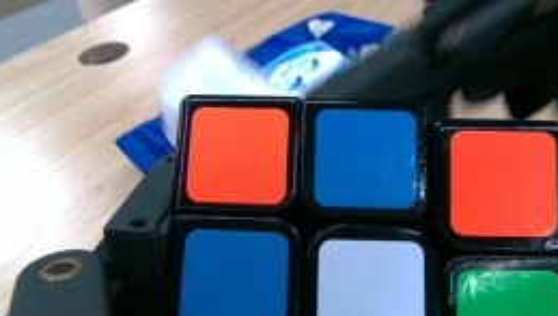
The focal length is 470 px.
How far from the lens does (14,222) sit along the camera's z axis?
0.959ft

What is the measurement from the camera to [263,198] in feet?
0.251

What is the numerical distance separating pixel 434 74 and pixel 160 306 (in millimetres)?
105

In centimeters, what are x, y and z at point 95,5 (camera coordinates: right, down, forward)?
(-80.6, -67.4, 210.7)

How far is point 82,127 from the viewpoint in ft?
1.215

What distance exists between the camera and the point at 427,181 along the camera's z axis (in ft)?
0.247

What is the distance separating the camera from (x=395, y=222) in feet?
0.243

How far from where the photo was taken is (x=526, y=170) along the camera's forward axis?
7.3 centimetres

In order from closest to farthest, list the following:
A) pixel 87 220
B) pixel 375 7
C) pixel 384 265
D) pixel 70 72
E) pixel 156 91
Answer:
pixel 384 265 < pixel 87 220 < pixel 156 91 < pixel 70 72 < pixel 375 7

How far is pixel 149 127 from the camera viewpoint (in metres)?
0.290

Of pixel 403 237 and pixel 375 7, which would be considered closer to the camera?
pixel 403 237

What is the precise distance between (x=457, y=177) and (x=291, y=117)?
0.029 meters

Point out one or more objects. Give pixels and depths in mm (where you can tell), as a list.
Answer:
- wipe (203,76)
- scrambled puzzle cube (369,267): 73 mm

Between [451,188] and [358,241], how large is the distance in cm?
1.7

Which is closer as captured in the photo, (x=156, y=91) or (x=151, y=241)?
(x=151, y=241)

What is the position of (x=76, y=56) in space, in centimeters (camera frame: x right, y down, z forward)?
(-20.0, -10.0, 47.1)

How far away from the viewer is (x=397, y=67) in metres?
0.145

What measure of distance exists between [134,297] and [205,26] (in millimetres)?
454
